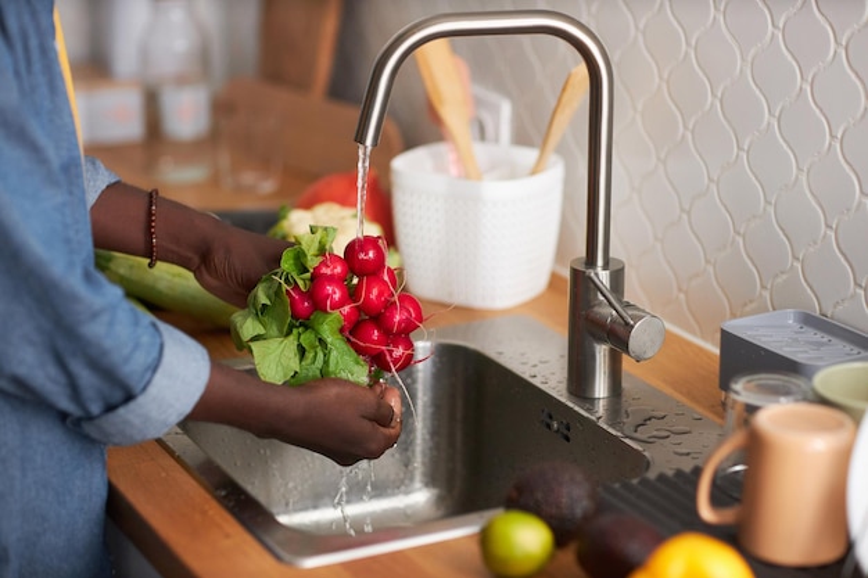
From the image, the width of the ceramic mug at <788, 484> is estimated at 9.4 cm.
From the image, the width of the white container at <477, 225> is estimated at 15.2 cm.
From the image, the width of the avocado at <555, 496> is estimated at 5.7 cm.
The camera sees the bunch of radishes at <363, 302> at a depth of 158.4 cm.
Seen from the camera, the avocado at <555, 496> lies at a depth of 140.9 cm.
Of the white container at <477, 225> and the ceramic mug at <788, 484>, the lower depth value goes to the ceramic mug.
